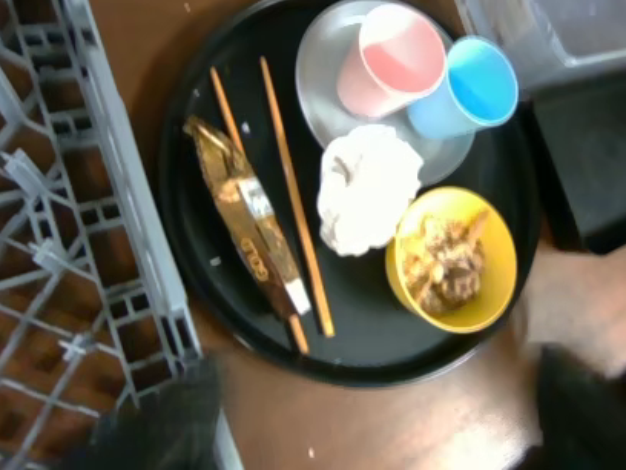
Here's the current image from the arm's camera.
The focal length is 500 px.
Assuming the camera doesn't move, which way should the small pale blue cup at (x=488, y=80) be pushed sideways so it sits in the horizontal centre of the image?
left

The small pale blue cup at (x=488, y=80) is where the pink cup at (x=392, y=71) has to end up. Which way does it move, left or right?
right

Which way in the image, up or down, should the robot move the white tissue to put it at the plate at (x=388, y=349)?
down

At a 2 inches opening, is the white tissue too wide for the gripper fingers?
Yes

What horizontal direction, left or right, takes the plate at (x=388, y=349) to the small pale blue cup at (x=488, y=80) in this picture?
right

Relative to the photo, should the plate at (x=388, y=349) be pushed down or up so it arrives at the pink cup at (x=392, y=71)?
up

